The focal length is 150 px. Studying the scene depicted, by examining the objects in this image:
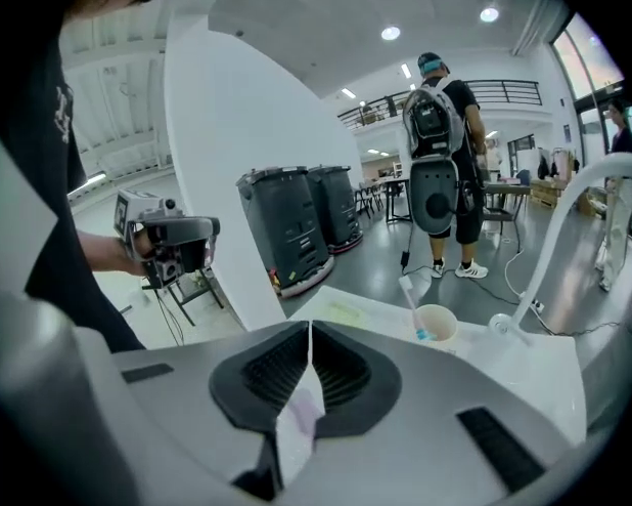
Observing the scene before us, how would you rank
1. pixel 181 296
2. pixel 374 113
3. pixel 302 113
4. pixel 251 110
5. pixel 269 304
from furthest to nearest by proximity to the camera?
pixel 374 113, pixel 302 113, pixel 181 296, pixel 251 110, pixel 269 304

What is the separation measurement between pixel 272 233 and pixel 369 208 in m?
3.241

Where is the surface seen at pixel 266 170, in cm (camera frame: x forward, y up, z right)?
(95.6, 56.8, -34.1)

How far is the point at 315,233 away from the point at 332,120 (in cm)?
281.8

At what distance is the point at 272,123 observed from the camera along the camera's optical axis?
1.520 m

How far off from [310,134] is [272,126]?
76.4cm

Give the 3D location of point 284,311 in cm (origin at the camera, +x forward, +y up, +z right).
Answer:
(114.8, -45.9, -24.1)

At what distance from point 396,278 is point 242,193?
1400mm

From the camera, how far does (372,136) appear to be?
15.327 feet

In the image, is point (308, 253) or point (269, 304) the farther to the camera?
point (308, 253)

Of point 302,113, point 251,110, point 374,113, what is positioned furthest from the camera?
point 374,113

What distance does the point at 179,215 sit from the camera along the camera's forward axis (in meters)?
0.206

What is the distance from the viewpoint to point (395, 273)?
1276 mm

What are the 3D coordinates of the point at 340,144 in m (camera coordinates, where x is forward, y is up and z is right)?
(2.759, 2.216, 0.504)

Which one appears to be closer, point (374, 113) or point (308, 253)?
point (308, 253)

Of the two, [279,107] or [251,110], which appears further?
[279,107]

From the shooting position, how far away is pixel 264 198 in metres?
1.010

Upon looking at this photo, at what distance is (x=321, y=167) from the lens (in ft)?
5.152

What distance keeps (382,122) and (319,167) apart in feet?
15.616

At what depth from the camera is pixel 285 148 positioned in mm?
1714

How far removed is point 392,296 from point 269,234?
1.015 metres

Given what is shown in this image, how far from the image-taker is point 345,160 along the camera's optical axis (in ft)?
9.581

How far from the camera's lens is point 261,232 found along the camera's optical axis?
1118mm
